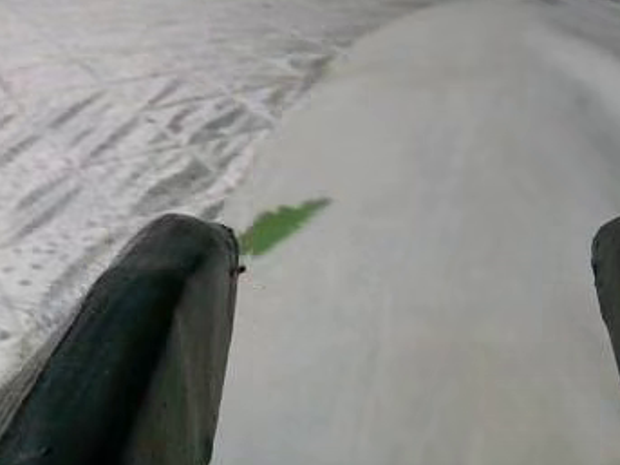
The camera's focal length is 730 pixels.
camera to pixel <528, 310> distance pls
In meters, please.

about 0.201 meters

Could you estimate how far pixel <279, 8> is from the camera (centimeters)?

about 104.8 centimeters

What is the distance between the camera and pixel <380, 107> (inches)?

about 13.3 inches

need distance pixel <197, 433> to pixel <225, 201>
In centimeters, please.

about 49.0 centimeters

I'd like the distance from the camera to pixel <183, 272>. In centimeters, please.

about 8.1 centimeters

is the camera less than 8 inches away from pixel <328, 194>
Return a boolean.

false

